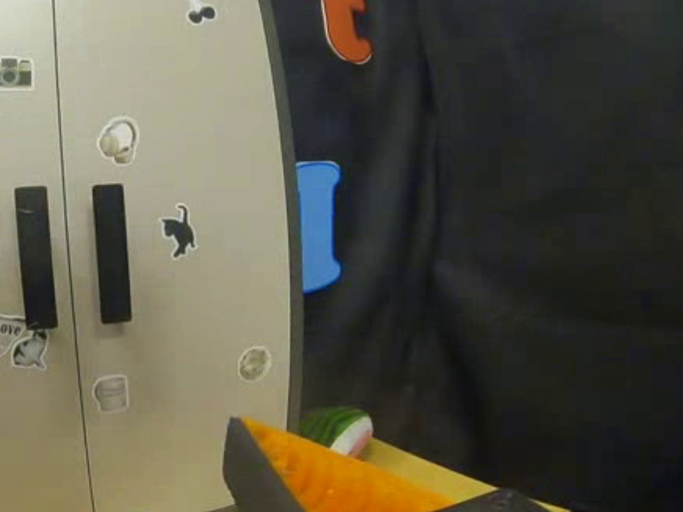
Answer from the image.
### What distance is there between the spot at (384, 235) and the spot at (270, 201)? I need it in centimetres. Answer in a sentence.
In the real scene, the spot at (384, 235) and the spot at (270, 201) are separated by 71.0 centimeters, point to point.

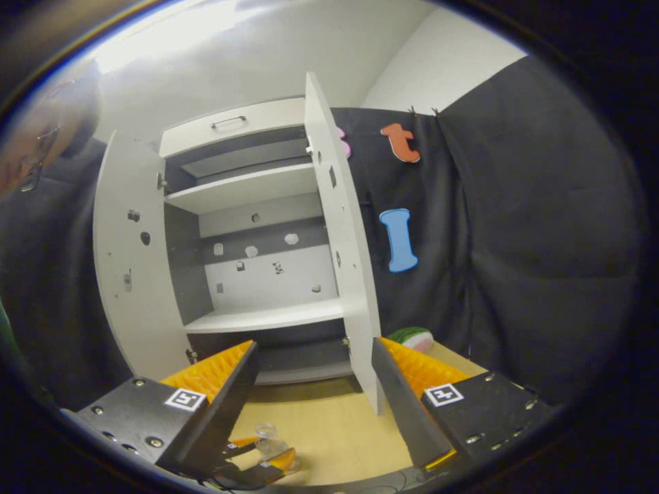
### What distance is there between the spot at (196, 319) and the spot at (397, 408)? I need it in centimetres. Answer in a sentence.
In the real scene, the spot at (196, 319) and the spot at (397, 408) are separated by 73.4 centimeters, point to point.

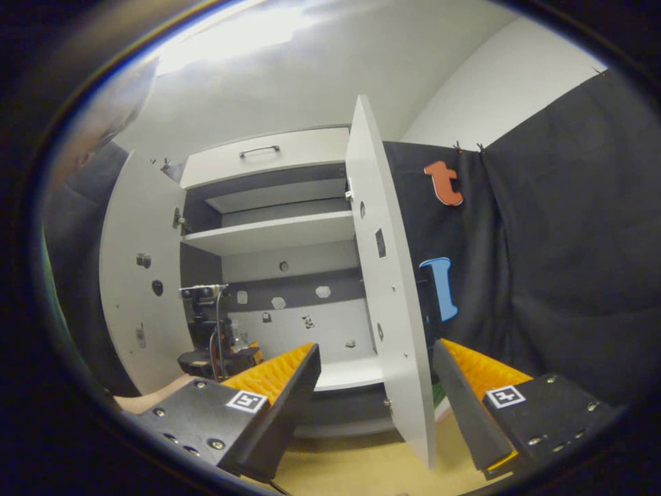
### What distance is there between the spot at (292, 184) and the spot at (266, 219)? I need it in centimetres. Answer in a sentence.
In the real scene, the spot at (292, 184) and the spot at (266, 219) are separated by 20.9 centimeters, point to point.

